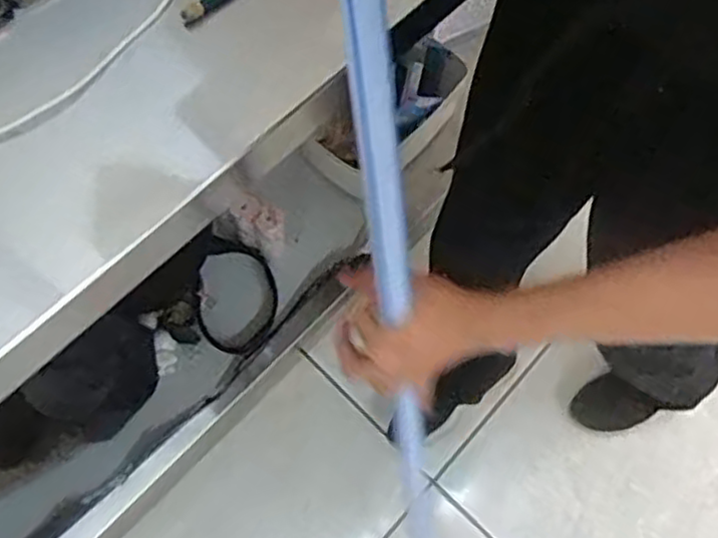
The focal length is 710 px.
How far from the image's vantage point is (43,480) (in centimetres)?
94.1

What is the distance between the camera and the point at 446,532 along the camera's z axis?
113.2cm

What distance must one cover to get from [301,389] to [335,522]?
8.26 inches

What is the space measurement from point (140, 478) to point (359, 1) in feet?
2.74

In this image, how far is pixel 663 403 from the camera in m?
1.14

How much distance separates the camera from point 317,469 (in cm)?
118.2

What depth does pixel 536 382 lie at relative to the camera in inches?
46.95

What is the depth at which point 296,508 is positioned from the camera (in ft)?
3.81

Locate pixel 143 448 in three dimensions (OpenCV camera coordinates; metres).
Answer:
(-0.291, 0.233, 0.987)

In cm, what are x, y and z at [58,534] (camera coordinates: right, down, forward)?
(-38.4, 32.9, 94.8)

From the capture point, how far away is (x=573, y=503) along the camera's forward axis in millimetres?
1152

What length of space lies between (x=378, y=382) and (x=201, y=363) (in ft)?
1.74

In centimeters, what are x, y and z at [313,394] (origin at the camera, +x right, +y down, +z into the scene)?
(-7.9, 19.9, 122.3)

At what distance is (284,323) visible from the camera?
1047 mm

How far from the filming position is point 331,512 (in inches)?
45.51
